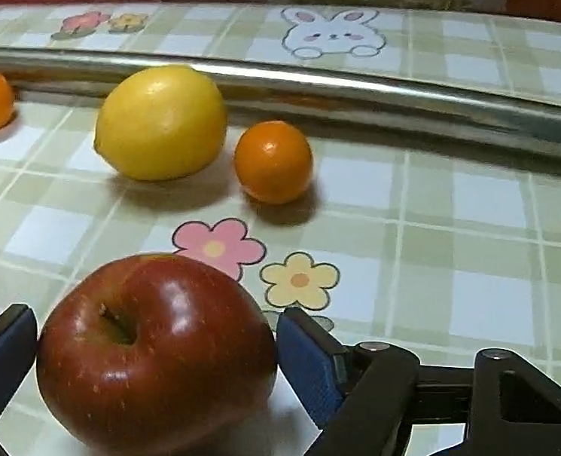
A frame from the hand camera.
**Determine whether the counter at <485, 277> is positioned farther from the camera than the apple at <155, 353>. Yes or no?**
Yes

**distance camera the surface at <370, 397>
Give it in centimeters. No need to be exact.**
The surface at <370, 397> sits about 8 centimeters away.

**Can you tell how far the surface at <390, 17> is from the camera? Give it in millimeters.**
About 406 millimeters from the camera.

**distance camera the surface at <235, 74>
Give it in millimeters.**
Its depth is about 295 millimeters.

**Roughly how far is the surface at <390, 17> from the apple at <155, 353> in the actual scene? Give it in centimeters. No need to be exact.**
Around 36 centimeters.

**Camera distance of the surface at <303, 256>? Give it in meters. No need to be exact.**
I'd say 0.24 meters.

